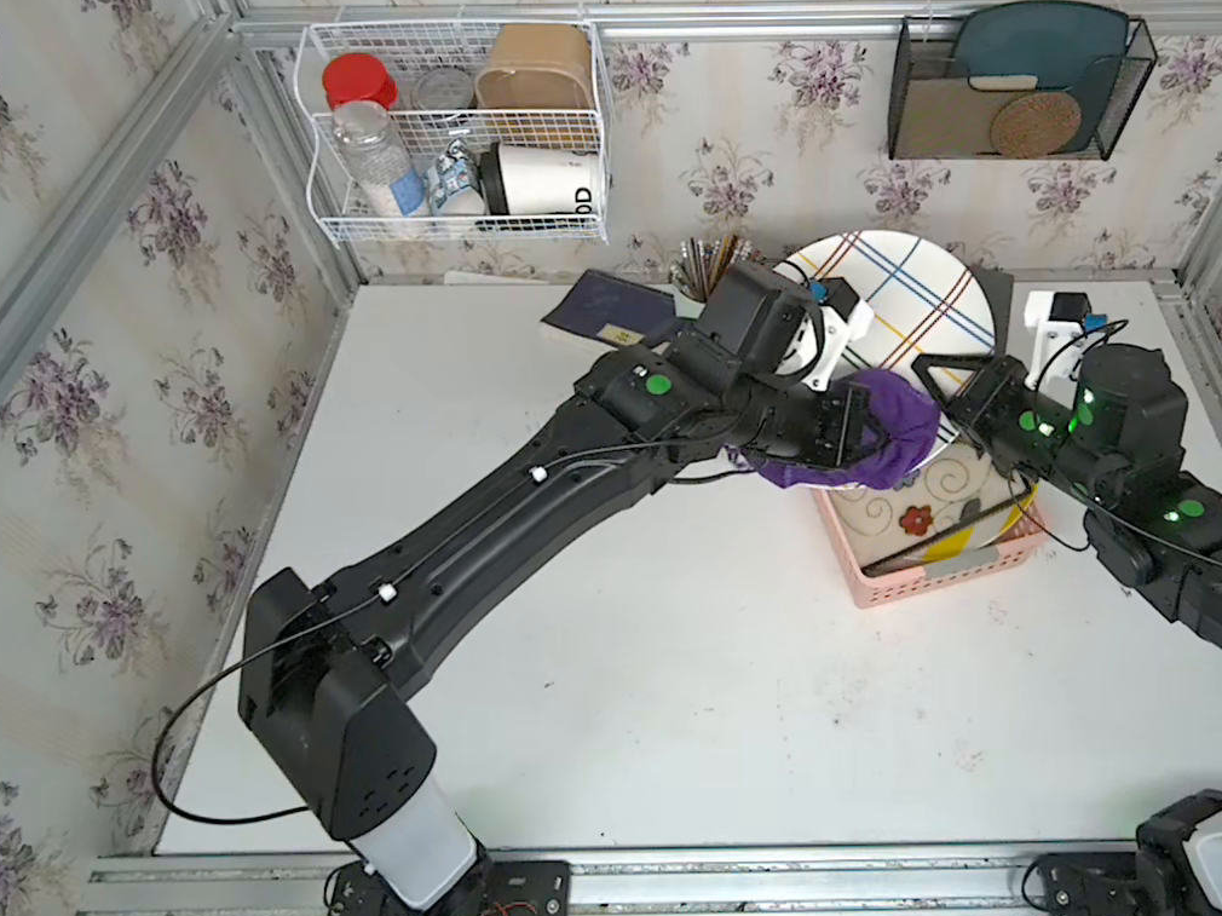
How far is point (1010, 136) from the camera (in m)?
1.002
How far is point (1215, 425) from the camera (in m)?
1.074
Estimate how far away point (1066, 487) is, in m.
0.648
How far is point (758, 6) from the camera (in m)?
0.979
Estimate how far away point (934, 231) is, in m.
1.238
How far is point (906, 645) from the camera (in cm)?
90.4
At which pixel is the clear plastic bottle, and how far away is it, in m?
(361, 128), 0.868 m
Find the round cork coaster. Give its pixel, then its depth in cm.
(1030, 124), 98.7 cm
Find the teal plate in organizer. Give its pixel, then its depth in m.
(1078, 51), 0.964 m
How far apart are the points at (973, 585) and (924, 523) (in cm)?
8.0
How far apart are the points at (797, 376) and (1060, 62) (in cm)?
54.2
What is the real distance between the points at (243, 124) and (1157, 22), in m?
1.035
